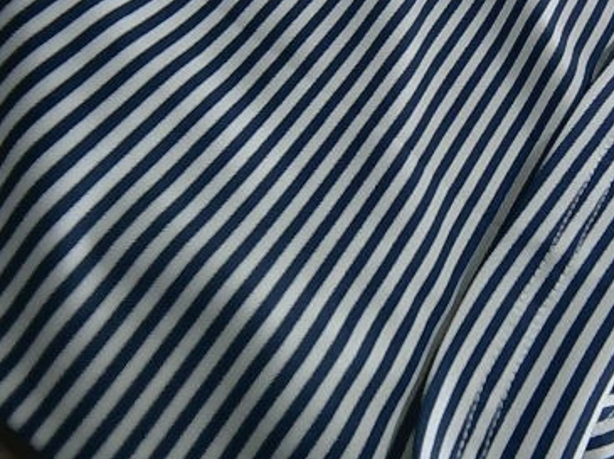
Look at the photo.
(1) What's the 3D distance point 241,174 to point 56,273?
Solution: 2.0 in
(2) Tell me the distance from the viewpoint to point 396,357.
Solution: 7.8 in
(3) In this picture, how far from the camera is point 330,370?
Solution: 7.5 in
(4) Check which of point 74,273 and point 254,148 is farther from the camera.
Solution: Point 254,148
